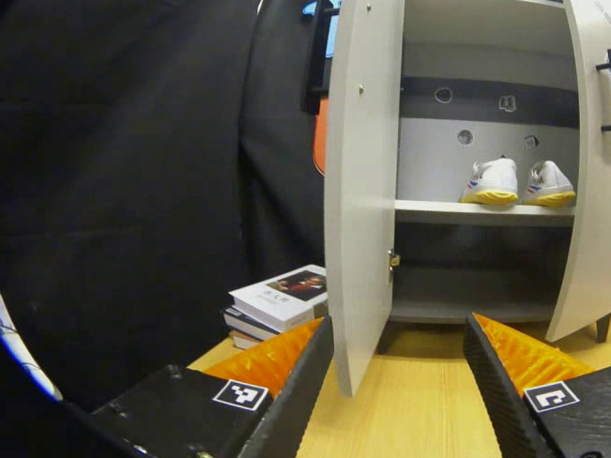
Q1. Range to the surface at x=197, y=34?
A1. Approximately 26.4 inches

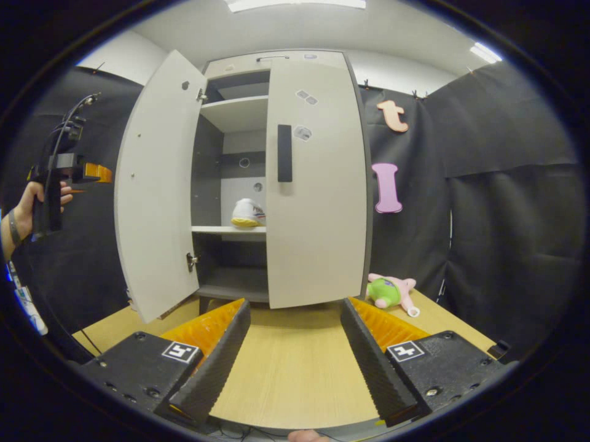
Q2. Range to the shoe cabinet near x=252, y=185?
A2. Approximately 29.8 inches

